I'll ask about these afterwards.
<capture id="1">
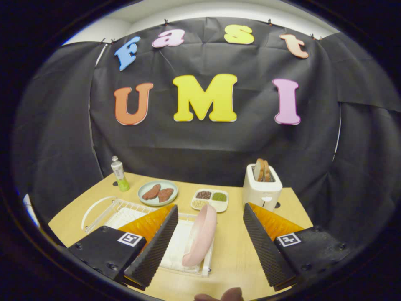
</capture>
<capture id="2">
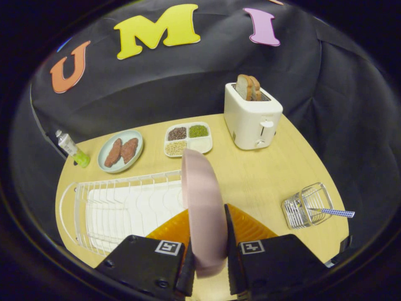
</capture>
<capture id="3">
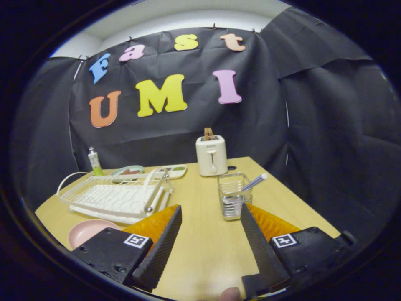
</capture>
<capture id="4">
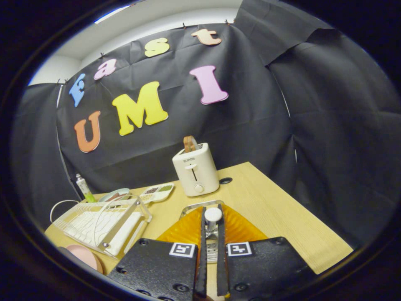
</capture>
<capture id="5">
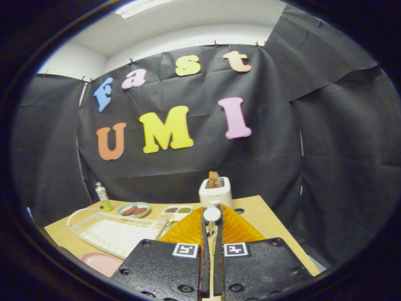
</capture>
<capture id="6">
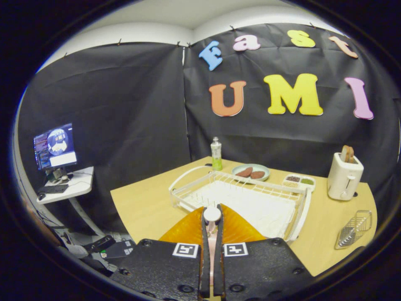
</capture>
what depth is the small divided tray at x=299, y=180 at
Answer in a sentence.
The small divided tray at x=299, y=180 sits 50.3 cm from the camera.

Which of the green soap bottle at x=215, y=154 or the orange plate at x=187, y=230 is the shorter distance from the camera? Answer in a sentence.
The nearer to the camera, of the green soap bottle at x=215, y=154 and the orange plate at x=187, y=230, is the orange plate.

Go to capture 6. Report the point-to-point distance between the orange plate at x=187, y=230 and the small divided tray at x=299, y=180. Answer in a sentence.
Taking depth into account, the orange plate at x=187, y=230 and the small divided tray at x=299, y=180 are 64.4 cm apart.

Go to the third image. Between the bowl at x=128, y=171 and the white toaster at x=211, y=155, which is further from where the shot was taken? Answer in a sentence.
In terms of distance to the camera, between the white toaster at x=211, y=155 and the bowl at x=128, y=171 the larger belongs to the bowl.

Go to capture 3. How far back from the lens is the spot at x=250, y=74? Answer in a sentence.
From the lens, the spot at x=250, y=74 is about 77.9 cm away.

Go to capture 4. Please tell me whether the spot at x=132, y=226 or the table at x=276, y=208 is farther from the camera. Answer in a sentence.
Between the spot at x=132, y=226 and the table at x=276, y=208, the object deeper in the scene is the spot at x=132, y=226.

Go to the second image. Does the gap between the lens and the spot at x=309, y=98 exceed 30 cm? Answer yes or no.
yes

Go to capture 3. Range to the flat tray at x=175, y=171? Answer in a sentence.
The estimated depth of the flat tray at x=175, y=171 from the camera is 64.9 cm.

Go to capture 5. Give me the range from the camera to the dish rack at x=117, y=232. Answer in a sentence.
The distance from the camera to the dish rack at x=117, y=232 is 37.7 cm.

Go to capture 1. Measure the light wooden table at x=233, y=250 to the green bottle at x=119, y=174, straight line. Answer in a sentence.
The distance of the light wooden table at x=233, y=250 from the green bottle at x=119, y=174 is about 60.7 cm.

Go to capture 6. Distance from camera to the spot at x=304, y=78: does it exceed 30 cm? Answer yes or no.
yes

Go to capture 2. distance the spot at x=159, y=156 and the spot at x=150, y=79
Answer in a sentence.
Measured in 3D, the distance from the spot at x=159, y=156 to the spot at x=150, y=79 is 36.7 cm.

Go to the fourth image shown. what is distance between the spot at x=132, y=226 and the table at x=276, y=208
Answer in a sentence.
Going straight from the spot at x=132, y=226 to the table at x=276, y=208 covers 36.8 cm.

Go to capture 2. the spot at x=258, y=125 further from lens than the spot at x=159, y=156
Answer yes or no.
no

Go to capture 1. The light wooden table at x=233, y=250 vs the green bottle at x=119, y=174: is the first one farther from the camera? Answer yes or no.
no

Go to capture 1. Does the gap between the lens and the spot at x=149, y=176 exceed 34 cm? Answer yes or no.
yes

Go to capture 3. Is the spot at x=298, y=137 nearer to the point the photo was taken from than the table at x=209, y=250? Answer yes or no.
no

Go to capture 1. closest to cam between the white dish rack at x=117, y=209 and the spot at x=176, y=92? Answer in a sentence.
Between the spot at x=176, y=92 and the white dish rack at x=117, y=209, the nearer to the camera turns out to be the white dish rack at x=117, y=209.

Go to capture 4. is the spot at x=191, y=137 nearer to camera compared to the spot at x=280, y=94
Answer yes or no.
yes

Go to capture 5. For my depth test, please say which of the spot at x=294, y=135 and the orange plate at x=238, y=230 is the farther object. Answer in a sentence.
Out of the spot at x=294, y=135 and the orange plate at x=238, y=230, the one further from the camera is the spot at x=294, y=135.

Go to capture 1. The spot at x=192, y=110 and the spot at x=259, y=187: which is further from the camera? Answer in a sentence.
For the spot at x=192, y=110 versus the spot at x=259, y=187, the deeper object is the spot at x=192, y=110.

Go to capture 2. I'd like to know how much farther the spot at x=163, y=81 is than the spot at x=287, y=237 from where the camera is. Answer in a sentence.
Subtracting the depth of the spot at x=287, y=237 from that of the spot at x=163, y=81 gives 41.8 cm.

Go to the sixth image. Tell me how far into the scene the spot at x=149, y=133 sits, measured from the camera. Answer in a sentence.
In camera coordinates, the spot at x=149, y=133 has a depth of 91.7 cm.

